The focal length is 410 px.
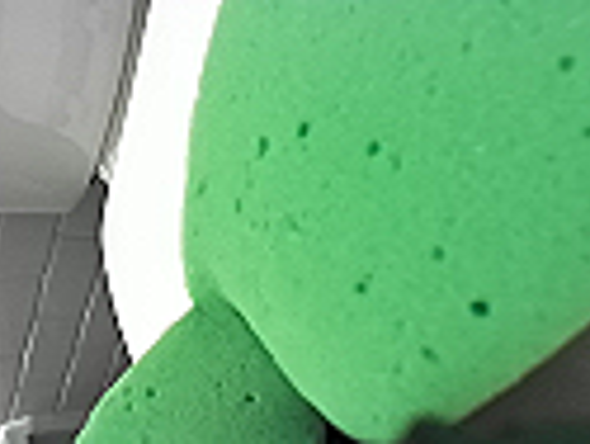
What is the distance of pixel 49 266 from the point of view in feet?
2.212

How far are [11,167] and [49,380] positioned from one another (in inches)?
20.53

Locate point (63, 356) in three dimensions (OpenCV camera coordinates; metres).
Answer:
(-0.433, 0.252, 0.767)

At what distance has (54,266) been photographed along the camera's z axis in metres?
0.679

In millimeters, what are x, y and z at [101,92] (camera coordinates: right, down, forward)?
(-202, -136, 431)

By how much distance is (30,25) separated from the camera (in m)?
0.378

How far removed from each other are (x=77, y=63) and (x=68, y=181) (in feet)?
0.435

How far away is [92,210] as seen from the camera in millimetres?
673

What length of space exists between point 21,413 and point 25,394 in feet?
0.148

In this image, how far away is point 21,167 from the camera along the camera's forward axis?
43.3 centimetres

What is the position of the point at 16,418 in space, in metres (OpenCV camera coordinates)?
(-0.523, 0.368, 0.765)

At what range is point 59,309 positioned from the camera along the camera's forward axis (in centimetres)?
71.8

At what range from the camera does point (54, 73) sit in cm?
40.1

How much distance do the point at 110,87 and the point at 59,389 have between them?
646mm

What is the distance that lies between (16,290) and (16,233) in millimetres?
104

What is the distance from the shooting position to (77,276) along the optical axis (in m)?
0.710

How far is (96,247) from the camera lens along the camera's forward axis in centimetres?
71.1
